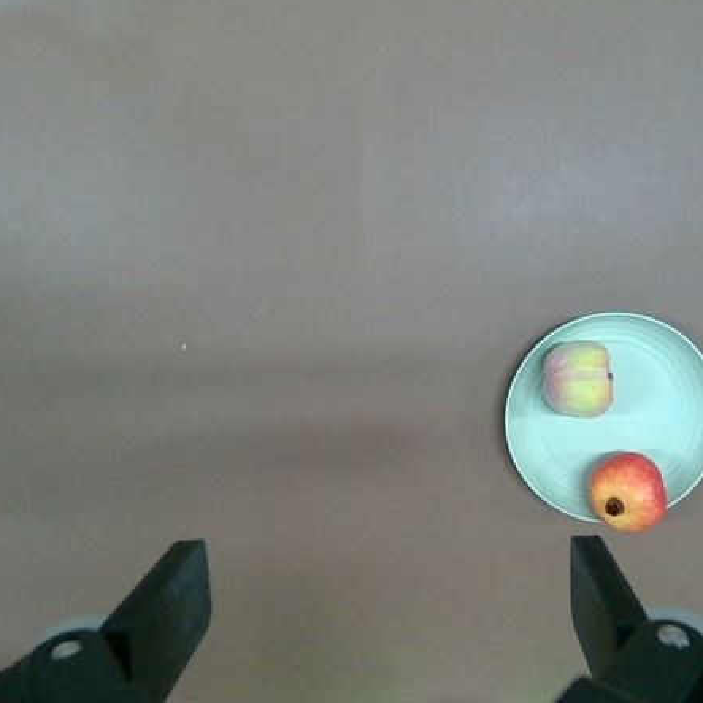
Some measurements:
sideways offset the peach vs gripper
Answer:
15.3cm right
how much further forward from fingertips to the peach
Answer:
41.3cm
